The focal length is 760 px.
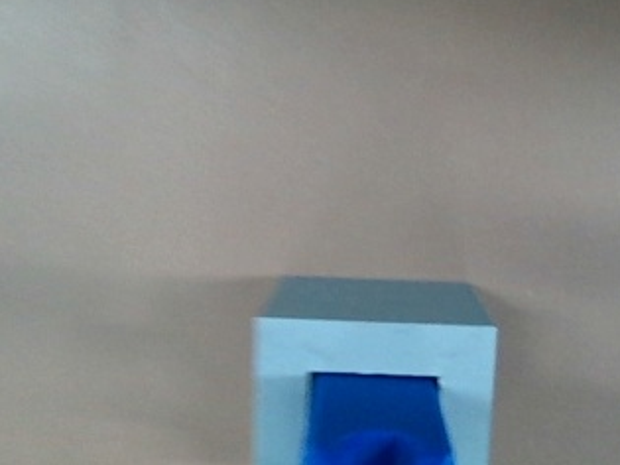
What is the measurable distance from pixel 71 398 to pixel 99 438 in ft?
0.08

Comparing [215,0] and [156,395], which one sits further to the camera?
[156,395]

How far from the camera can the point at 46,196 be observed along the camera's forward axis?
0.37 m

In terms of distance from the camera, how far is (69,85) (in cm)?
36.1

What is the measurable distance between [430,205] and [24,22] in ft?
0.68

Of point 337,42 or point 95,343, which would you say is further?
point 95,343

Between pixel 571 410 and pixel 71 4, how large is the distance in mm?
306

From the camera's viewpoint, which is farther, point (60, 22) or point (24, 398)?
point (24, 398)

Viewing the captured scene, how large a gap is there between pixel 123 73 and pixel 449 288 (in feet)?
0.59

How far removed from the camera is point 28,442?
0.39 m

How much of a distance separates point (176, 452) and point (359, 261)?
13.1 cm

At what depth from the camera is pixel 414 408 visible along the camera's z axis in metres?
0.26

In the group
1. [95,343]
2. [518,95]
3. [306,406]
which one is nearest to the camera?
[306,406]

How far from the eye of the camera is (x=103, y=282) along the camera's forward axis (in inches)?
14.67

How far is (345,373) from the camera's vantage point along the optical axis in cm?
29.0

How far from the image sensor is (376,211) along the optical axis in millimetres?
358

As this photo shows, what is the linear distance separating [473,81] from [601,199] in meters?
0.08

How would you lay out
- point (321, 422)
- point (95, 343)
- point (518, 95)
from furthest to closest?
point (95, 343) > point (518, 95) > point (321, 422)

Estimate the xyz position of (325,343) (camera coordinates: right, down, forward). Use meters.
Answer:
(0.006, 0.042, 0.287)

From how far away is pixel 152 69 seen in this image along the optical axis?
0.36m

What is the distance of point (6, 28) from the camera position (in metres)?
0.36

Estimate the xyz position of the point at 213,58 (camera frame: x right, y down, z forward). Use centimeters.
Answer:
(-4.4, -8.1, 35.4)

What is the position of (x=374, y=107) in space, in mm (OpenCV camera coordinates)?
(31, -58, 352)
